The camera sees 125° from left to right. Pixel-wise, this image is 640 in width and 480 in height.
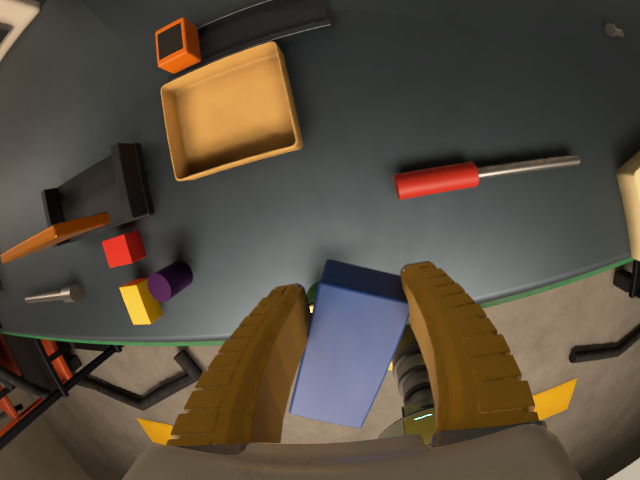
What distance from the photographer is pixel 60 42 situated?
0.46 metres

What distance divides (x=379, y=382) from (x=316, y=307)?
0.200ft

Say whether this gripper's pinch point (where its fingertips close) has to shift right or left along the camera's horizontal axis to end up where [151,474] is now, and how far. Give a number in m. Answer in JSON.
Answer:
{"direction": "left", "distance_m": 0.052}

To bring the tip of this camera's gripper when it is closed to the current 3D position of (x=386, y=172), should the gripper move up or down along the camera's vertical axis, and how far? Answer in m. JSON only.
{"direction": "up", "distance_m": 0.142}

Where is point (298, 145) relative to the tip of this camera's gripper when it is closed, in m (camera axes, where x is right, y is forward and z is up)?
(-0.053, 0.263, 0.177)

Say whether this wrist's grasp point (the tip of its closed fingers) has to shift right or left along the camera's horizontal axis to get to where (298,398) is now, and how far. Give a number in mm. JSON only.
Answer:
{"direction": "left", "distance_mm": 33}

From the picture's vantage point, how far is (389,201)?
46.2cm

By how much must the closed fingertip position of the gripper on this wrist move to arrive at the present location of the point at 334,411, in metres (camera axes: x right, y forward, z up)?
(-0.011, 0.000, -0.074)

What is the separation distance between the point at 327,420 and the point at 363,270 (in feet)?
0.33

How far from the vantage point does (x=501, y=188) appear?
1.409 ft

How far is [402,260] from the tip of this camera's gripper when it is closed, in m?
0.34

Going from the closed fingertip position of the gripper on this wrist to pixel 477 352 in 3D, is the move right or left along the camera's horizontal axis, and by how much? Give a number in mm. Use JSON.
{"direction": "right", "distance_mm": 25}

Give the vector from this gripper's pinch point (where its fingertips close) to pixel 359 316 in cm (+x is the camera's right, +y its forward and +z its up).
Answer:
(0.0, -1.8, -0.5)

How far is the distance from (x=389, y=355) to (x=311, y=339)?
4.4 centimetres

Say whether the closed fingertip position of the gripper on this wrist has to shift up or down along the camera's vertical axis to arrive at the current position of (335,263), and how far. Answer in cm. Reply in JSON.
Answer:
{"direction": "up", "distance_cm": 2.0}

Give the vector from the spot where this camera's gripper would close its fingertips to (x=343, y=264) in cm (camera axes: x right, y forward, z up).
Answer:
(-0.6, 1.2, 1.9)

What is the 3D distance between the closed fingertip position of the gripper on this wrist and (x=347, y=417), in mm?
80

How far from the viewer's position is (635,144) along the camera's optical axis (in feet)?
1.14

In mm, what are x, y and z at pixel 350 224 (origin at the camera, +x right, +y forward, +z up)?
(50, 479, 25)

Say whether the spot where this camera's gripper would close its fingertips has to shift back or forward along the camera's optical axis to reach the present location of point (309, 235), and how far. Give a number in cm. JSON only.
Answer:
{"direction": "forward", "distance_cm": 32.8}
